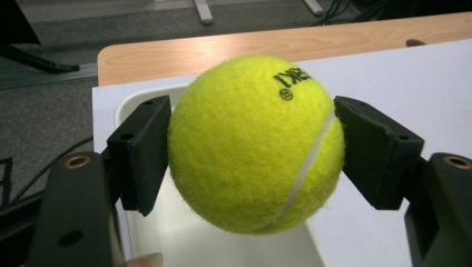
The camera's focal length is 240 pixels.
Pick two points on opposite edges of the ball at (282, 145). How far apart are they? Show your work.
True size ~ 6.6 cm
Endpoints: (168, 145), (344, 145)
Apparent size = 344 - 168 = 176 px
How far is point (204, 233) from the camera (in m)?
0.215
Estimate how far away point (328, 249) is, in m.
0.219
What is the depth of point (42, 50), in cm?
117.6
